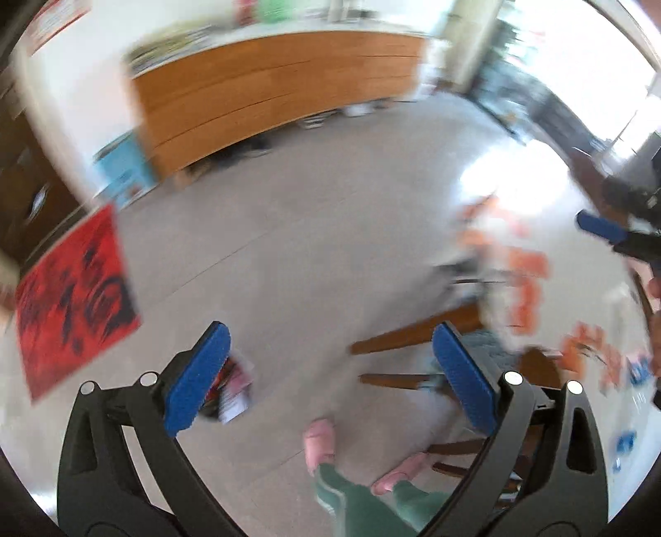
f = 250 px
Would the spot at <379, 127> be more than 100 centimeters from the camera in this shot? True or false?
True
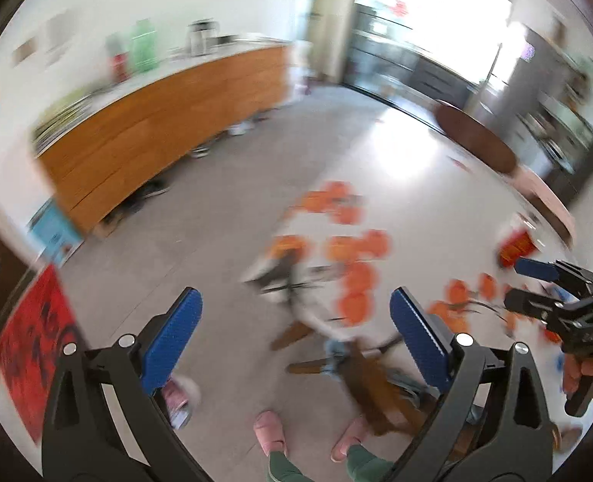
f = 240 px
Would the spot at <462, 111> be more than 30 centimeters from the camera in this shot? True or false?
True
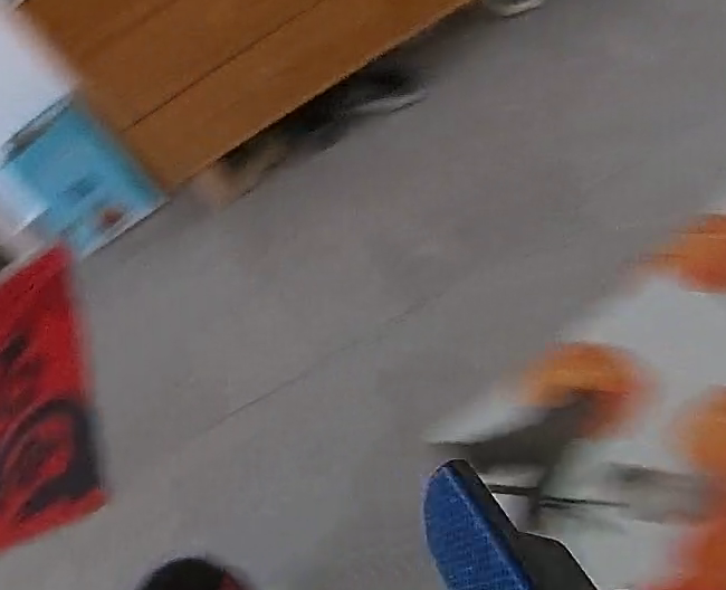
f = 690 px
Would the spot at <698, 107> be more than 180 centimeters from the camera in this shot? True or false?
False
